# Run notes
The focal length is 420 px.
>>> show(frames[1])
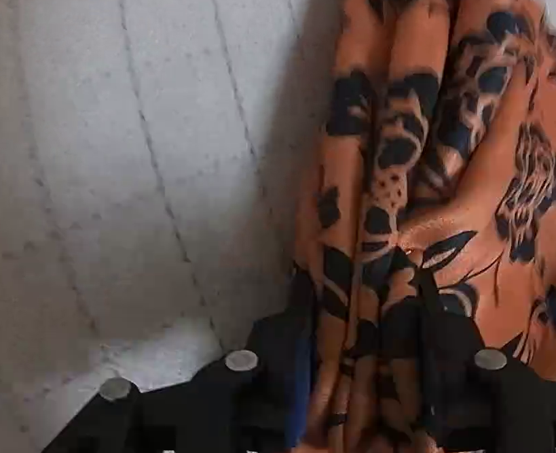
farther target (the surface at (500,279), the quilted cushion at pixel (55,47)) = The surface at (500,279)
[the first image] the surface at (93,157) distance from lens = 0.105 m
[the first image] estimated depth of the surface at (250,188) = 0.129 m
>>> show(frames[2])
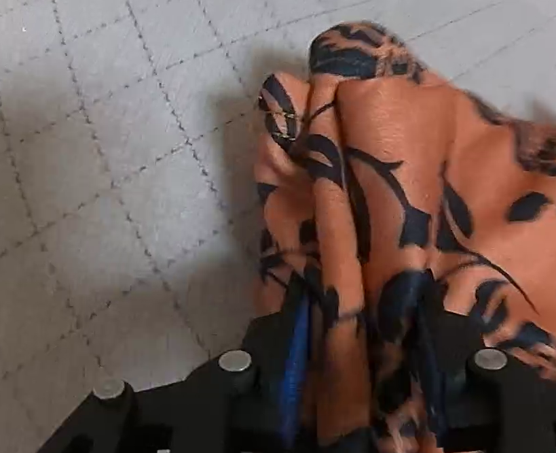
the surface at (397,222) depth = 0.109 m
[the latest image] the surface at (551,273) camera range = 0.142 m
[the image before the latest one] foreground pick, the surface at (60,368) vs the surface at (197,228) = The surface at (60,368)
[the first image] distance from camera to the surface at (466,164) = 0.124 m
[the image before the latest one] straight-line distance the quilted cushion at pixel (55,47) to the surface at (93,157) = 0.033 m
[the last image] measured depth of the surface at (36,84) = 0.145 m
